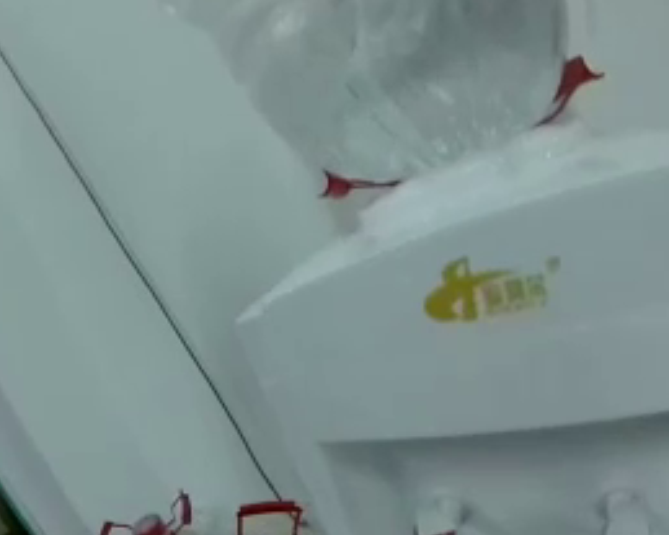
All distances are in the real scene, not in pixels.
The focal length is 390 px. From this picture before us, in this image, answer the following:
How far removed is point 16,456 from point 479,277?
2.509ft

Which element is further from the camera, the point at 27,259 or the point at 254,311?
the point at 27,259

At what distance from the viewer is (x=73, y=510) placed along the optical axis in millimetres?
534

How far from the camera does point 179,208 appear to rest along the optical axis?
54.5 centimetres

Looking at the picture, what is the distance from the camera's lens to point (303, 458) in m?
0.25

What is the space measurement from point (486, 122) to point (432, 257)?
0.12 m

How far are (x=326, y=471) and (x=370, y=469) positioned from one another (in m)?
0.03

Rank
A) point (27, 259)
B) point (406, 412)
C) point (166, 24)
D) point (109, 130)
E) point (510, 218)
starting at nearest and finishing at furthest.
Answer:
point (510, 218), point (406, 412), point (166, 24), point (109, 130), point (27, 259)

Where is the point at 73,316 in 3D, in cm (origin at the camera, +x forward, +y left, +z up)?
(66.7, 51.8, -8.0)

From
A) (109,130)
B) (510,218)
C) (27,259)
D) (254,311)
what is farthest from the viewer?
(27,259)

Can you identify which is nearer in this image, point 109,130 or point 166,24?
point 166,24

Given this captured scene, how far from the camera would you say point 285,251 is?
1.703 ft

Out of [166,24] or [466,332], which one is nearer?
[466,332]

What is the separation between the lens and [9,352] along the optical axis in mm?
551

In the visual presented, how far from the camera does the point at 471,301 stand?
0.19 meters

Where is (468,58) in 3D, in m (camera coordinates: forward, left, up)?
(0.232, -0.081, 0.120)

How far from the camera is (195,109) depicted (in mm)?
506

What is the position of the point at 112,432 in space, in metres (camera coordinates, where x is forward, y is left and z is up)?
(0.672, 0.452, -0.340)

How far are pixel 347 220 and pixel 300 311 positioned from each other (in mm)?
122

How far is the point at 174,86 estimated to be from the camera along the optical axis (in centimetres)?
50.4

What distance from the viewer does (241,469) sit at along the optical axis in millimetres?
618

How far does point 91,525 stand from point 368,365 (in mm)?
737

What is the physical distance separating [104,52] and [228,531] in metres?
0.85
